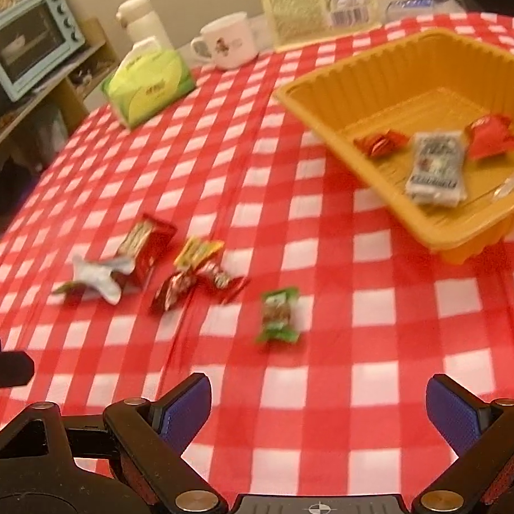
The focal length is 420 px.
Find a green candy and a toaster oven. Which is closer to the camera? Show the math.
Green candy: at (280, 315), depth: about 27.7 cm
Toaster oven: at (29, 39), depth: about 98.4 cm
Depths: 27.7 < 98.4
Answer: green candy
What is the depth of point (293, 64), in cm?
57.9
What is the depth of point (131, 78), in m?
0.557
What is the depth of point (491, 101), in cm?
37.1
